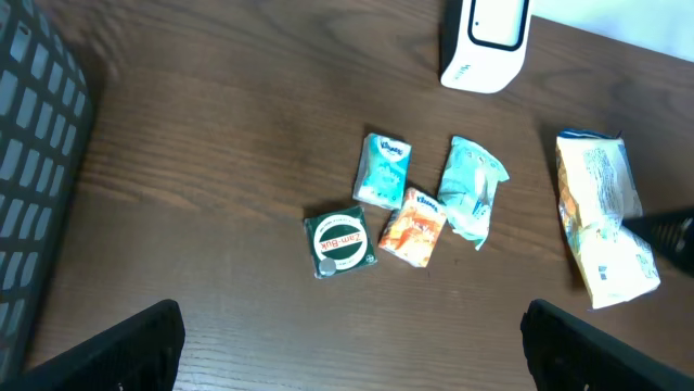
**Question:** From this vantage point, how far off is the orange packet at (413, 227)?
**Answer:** Roughly 0.375m from the viewpoint.

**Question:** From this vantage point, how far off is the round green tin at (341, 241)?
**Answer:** Roughly 0.362m from the viewpoint.

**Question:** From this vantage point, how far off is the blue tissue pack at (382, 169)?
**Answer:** Roughly 0.377m from the viewpoint.

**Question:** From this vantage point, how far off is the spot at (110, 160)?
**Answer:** Roughly 0.351m from the viewpoint.

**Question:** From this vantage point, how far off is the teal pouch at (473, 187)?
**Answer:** Roughly 0.392m from the viewpoint.

